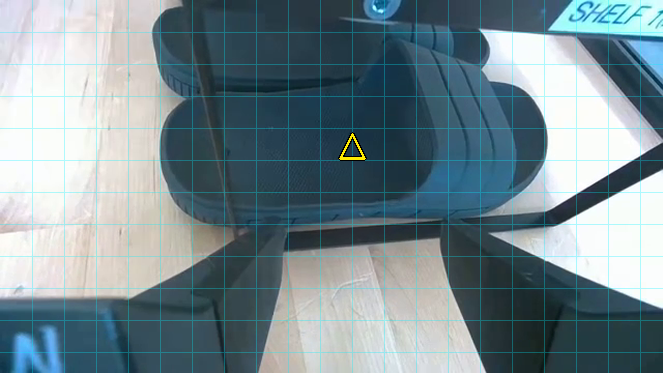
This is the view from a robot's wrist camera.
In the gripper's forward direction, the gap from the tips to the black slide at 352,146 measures 10.1 centimeters.
